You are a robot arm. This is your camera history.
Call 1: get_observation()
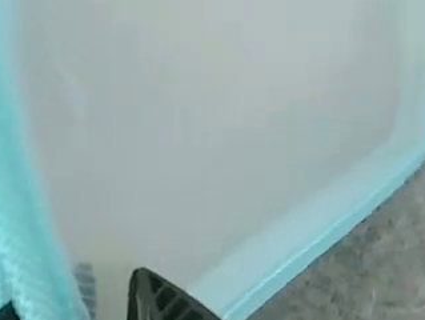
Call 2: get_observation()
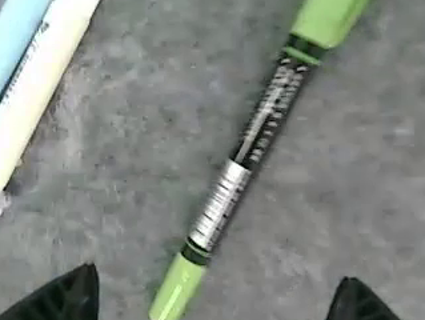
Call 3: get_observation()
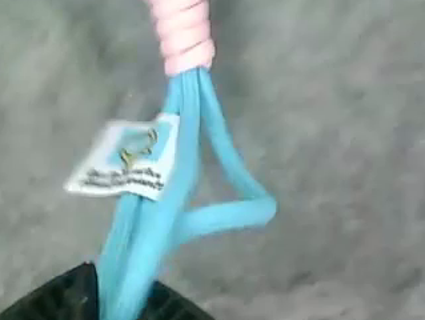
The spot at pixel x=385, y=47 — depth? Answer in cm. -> 22.1
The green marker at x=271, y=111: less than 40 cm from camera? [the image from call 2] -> yep
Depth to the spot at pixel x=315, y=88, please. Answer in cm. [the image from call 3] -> 21.9
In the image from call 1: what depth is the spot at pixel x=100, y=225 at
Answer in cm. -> 19.0
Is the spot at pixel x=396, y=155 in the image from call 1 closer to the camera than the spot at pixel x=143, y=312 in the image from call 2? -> nope
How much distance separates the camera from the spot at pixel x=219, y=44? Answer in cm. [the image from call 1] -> 20.1
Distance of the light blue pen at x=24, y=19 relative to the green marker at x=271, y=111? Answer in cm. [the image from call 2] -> 7.8
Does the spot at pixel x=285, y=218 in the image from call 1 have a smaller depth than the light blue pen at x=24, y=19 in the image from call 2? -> nope
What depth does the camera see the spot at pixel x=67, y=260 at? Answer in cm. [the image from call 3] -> 21.5
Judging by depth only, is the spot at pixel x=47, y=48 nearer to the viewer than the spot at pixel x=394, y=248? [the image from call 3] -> yep
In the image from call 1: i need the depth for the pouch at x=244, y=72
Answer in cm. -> 20.6
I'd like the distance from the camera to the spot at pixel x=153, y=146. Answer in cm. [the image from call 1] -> 19.4
